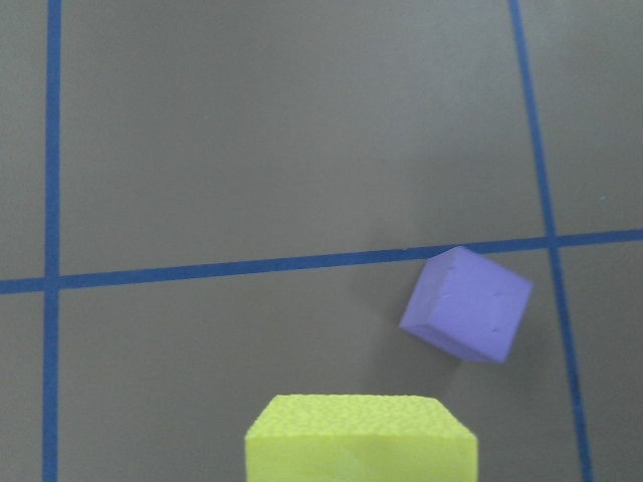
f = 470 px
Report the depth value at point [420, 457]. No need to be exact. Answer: 10 cm
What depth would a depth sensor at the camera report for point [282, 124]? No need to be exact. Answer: 39 cm
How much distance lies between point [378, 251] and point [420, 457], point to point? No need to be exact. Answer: 29 cm
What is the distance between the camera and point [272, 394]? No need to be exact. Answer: 35 cm
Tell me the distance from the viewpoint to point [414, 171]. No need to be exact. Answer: 40 cm
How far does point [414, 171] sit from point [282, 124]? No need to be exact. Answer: 12 cm
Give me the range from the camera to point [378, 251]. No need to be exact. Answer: 38 cm
